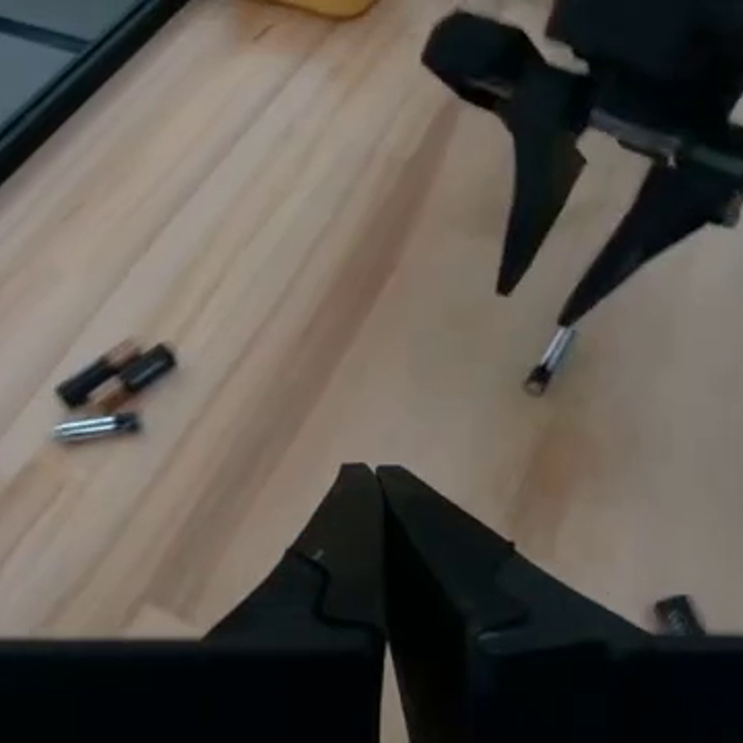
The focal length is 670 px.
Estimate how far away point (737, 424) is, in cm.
32.4
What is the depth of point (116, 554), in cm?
31.4
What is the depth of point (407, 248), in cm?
39.8
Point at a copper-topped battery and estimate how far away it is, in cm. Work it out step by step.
Position in the image: (73, 391)
Edge pixels: (63, 399), (140, 347)
Span in pixels = sqrt((140 - 63)^2 + (399 - 347)^2) = 93 px
Actual span: about 4.8 cm
Distance = focal length * actual span / span in pixels = 670 * 4.8 / 93 = 34.6 cm
